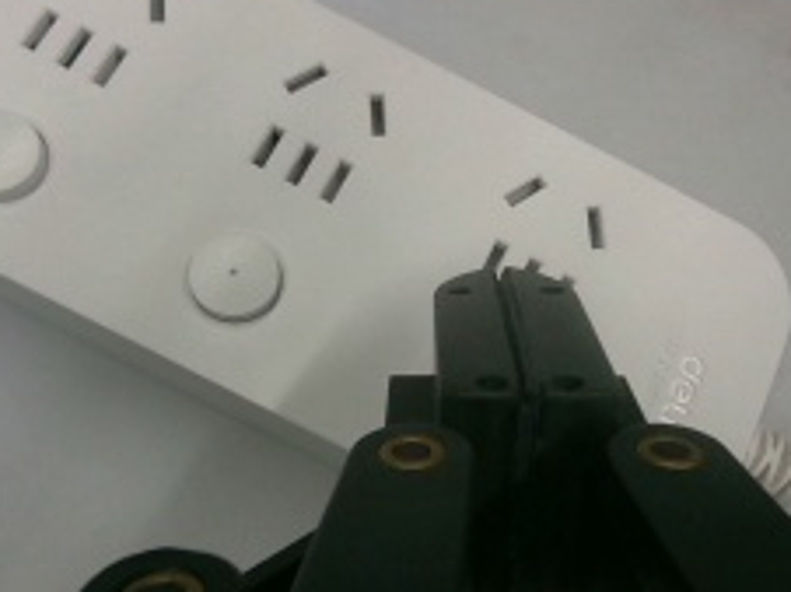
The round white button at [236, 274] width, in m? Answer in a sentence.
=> I'd say 0.014 m.
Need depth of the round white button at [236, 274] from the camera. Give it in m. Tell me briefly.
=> 0.120 m from the camera.
